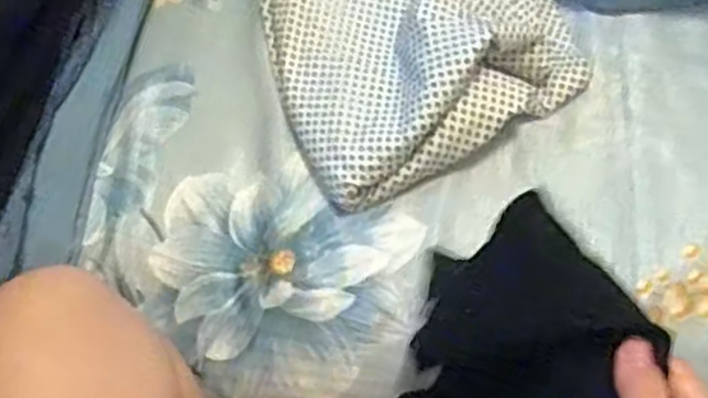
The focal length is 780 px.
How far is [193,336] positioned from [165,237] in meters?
0.07

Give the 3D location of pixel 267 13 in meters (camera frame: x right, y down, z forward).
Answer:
(-0.070, -0.150, 0.622)

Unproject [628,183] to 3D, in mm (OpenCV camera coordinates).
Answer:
(199, -12, 556)

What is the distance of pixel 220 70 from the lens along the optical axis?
2.040 feet

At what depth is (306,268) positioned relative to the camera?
0.55m

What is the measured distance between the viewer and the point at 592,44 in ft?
2.01

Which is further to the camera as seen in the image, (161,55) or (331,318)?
(161,55)

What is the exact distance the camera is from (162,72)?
0.62 m

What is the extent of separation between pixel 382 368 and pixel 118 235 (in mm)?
211

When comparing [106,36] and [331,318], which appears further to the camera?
[106,36]

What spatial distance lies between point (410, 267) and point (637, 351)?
0.21 metres

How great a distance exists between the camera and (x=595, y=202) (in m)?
0.55

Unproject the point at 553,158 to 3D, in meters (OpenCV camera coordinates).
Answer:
(0.147, -0.030, 0.569)

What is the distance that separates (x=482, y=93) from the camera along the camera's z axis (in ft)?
1.79

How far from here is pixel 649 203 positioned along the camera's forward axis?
0.55 metres

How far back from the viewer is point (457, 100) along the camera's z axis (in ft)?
1.78

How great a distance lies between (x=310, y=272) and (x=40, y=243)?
0.18 metres

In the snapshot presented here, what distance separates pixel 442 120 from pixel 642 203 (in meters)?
0.16

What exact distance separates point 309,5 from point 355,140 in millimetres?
131

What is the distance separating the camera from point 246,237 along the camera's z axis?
0.56 m
